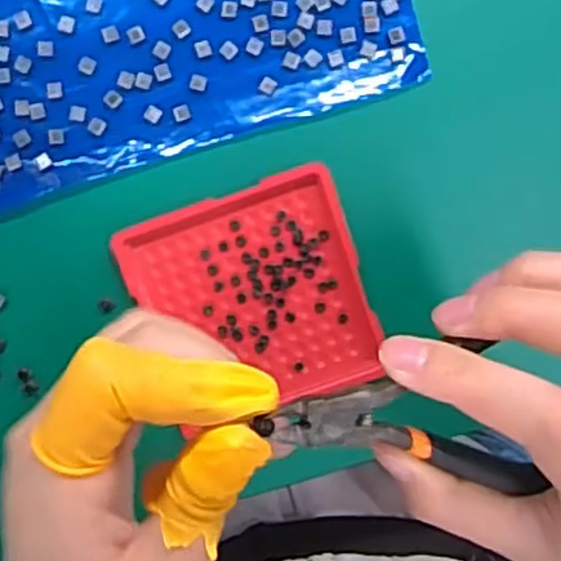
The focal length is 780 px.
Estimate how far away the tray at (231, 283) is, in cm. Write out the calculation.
Endpoints: (127, 292), (345, 216)
Real size ≈ 10.5 cm
Size in pixels = √((345 - 127)² + (292 - 216)²) = 231 px
Distance = focal length · real size / size in pixels = 780 · 10.5 / 231 = 35.5 cm
